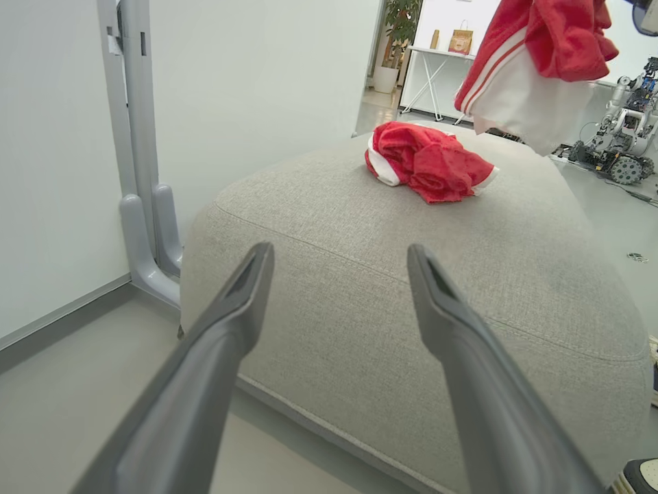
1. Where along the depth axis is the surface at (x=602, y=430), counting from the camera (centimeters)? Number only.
27.9
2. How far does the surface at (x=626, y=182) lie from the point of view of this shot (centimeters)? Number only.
263.5
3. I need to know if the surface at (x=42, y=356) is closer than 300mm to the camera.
no
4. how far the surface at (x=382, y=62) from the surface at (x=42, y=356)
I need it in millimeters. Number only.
4700
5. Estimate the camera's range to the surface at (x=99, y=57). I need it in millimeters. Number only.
502
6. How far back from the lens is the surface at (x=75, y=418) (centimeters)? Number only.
48.0
